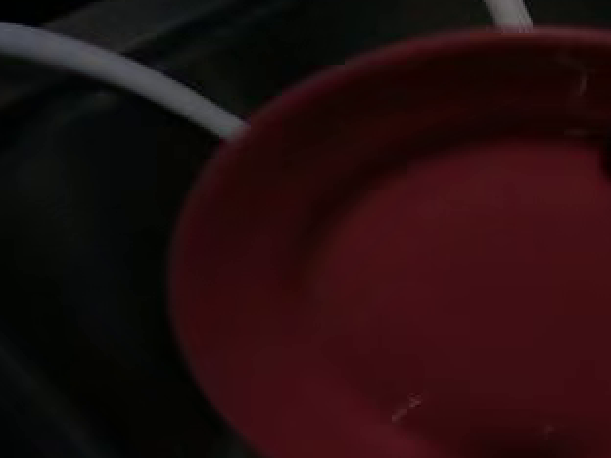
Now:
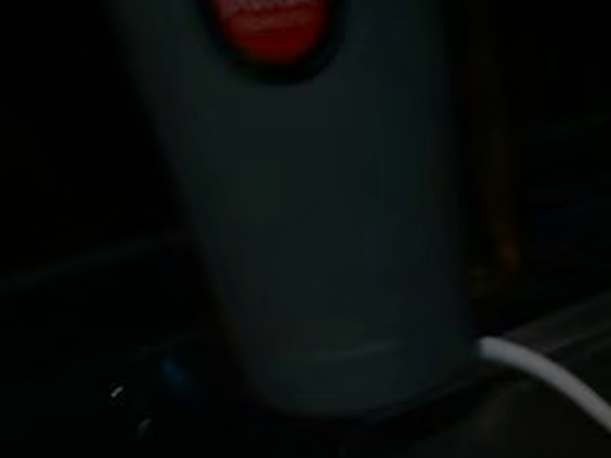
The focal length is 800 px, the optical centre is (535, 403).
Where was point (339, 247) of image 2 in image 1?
out of view
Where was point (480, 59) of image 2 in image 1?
out of view
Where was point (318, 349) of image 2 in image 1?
out of view
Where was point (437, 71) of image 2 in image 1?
out of view
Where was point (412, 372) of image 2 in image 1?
out of view
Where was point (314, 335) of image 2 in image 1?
out of view
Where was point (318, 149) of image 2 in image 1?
out of view
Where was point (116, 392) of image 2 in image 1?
out of view
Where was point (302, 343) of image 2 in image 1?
out of view
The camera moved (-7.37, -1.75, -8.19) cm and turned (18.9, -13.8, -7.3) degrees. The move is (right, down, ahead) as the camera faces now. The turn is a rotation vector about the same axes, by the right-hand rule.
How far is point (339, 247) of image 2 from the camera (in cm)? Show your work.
Same point in image 1: out of view, so can't triangulate
Depth by eye: about 30.8 cm
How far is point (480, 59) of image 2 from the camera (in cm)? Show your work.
Same point in image 1: out of view, so can't triangulate
Depth by eye: about 38.3 cm
